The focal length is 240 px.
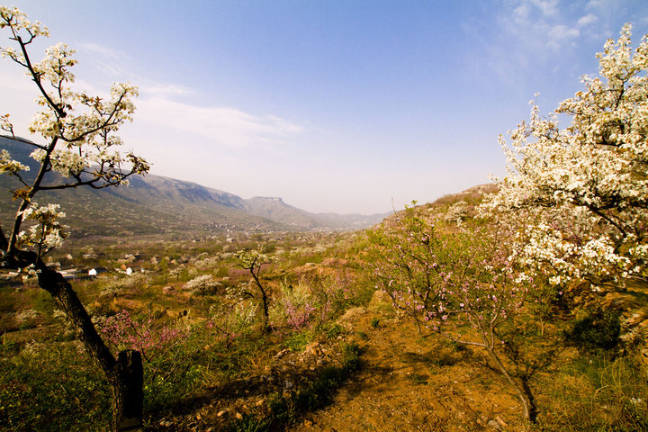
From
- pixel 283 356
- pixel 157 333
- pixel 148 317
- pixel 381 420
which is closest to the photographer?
pixel 381 420

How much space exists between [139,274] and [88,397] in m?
18.8

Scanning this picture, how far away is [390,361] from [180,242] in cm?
6482

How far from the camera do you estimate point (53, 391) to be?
15.0ft

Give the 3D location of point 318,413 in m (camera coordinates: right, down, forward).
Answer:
(-0.10, 3.54, 4.28)

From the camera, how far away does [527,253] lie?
4418mm

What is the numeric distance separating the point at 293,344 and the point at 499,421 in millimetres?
4838

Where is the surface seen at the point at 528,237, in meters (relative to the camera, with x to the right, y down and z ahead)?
(4.75, 0.49, 5.53)

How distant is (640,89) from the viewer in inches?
213

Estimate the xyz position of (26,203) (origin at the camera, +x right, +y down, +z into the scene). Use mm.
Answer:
(-4585, -187, 3676)

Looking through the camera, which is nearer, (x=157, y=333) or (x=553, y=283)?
(x=553, y=283)

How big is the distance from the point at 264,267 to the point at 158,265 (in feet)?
59.3

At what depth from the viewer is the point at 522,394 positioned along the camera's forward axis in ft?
12.3

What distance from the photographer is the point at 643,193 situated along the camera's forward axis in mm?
4113

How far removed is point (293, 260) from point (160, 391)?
57.3 ft

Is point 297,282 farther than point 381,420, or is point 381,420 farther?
point 297,282

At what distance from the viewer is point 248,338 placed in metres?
7.80

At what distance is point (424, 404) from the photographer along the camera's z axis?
167 inches

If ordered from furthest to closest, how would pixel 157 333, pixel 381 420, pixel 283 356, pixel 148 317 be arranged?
pixel 148 317 > pixel 157 333 > pixel 283 356 > pixel 381 420

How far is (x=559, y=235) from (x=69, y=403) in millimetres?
9574

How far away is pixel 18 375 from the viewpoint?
489 cm

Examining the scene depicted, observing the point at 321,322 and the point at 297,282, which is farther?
the point at 297,282

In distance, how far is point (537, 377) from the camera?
455cm
